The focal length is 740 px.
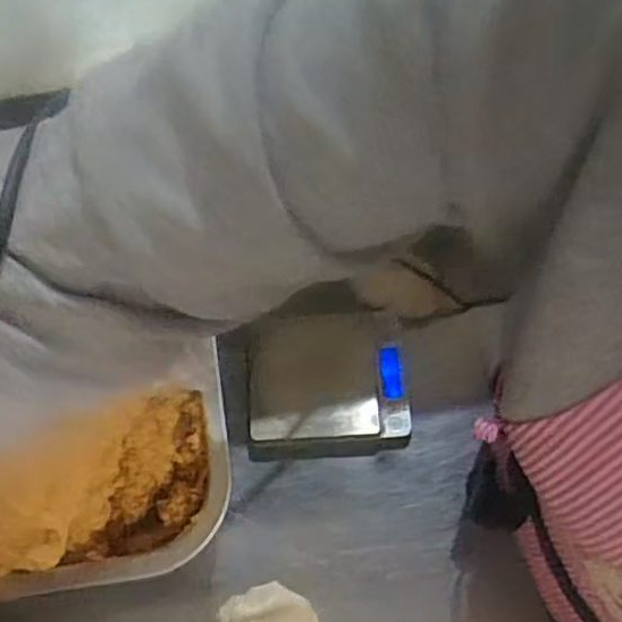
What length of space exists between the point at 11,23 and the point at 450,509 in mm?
470

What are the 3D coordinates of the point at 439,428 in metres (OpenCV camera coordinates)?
(0.101, 0.092, 0.586)

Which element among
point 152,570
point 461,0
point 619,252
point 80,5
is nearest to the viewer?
point 461,0

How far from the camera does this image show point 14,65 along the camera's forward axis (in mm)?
490

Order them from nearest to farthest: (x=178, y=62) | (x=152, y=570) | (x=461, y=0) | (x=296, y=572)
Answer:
(x=461, y=0) → (x=178, y=62) → (x=152, y=570) → (x=296, y=572)

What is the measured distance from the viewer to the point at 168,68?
235mm

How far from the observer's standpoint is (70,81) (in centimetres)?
49.2

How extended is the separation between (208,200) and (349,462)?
0.381 meters

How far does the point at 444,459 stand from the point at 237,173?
0.403 metres

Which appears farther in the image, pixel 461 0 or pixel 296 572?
pixel 296 572

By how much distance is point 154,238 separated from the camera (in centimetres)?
24.0

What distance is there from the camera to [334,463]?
1.891ft

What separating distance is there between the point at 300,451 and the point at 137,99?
385 millimetres

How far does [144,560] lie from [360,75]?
0.309m

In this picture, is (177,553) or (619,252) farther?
(177,553)

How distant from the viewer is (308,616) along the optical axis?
51.0 centimetres

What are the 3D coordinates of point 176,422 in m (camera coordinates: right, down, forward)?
(-0.083, 0.069, 0.458)

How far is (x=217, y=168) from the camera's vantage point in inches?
9.09

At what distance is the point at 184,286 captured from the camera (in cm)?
26.0

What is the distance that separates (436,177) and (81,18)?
0.378 meters

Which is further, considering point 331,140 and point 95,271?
point 95,271

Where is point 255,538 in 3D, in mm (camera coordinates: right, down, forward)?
(-41, 171, 559)

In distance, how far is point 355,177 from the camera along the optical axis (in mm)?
225
